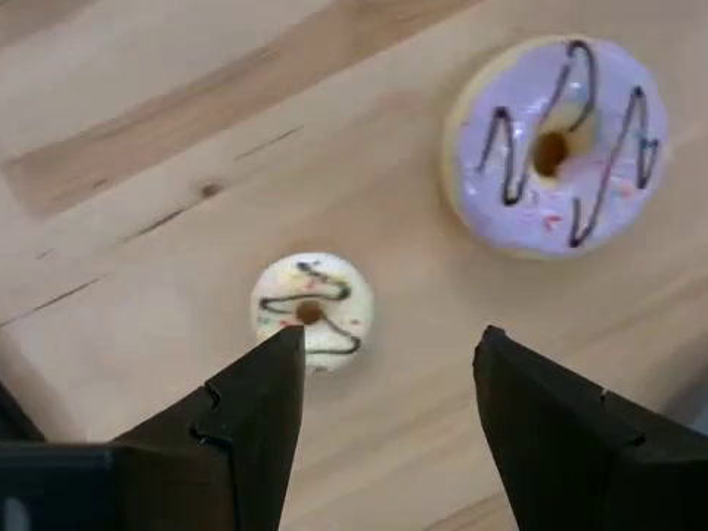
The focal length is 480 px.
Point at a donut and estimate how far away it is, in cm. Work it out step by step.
Location: (559, 120)
Edge pixels: (543, 257), (565, 36)
Apparent span = sqrt((565 - 543)^2 + (257 - 36)^2) = 222 px
Actual span ≈ 7.4 cm
Depth = focal length * actual span / apparent span = 480 * 7.4 / 222 = 16.0 cm
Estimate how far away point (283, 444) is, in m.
0.083
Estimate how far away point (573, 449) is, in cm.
6.6
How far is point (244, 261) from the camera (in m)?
0.187
